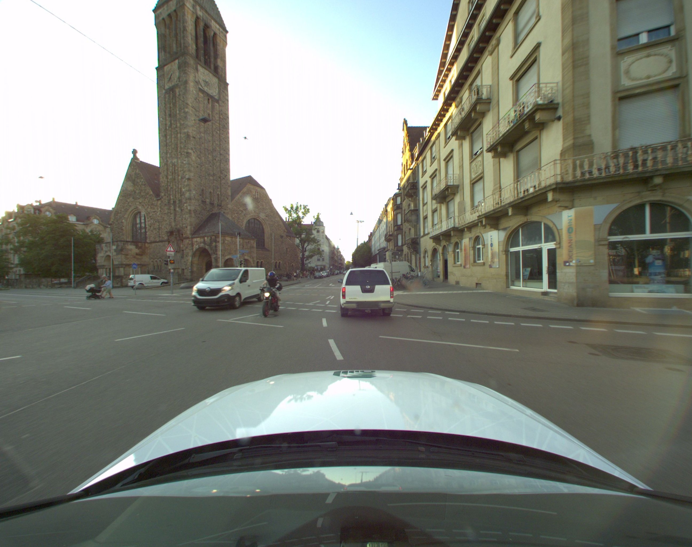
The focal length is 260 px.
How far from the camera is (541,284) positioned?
12529 millimetres

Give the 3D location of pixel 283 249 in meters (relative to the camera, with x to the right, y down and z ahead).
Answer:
(-14.84, -4.86, 57.34)

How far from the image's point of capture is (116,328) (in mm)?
7762

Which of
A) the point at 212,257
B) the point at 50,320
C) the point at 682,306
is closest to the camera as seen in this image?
the point at 682,306

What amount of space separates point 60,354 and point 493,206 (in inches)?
672

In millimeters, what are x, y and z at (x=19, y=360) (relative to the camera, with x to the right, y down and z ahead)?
(-6351, 1671, 4961)

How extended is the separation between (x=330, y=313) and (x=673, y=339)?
29.7ft

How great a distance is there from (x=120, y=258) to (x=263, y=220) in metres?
23.1

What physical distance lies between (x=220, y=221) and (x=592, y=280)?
131 feet

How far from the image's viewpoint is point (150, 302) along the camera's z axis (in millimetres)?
16227

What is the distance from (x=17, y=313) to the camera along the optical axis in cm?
1192

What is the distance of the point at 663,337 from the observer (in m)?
5.94

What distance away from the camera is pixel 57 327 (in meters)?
8.34

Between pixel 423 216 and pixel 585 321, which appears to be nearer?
pixel 585 321

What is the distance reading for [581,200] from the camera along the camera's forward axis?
991 centimetres

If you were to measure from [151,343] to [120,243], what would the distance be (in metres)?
43.4

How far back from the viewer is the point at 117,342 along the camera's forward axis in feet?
20.3

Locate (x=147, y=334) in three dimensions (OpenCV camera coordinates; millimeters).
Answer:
(-5437, 1646, 6917)

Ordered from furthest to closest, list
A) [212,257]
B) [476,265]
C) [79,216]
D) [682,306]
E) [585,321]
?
1. [79,216]
2. [212,257]
3. [476,265]
4. [682,306]
5. [585,321]

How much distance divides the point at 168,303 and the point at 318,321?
470 inches

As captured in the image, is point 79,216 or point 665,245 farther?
point 79,216

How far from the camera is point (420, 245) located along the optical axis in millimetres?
32952

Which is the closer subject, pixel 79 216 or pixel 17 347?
pixel 17 347
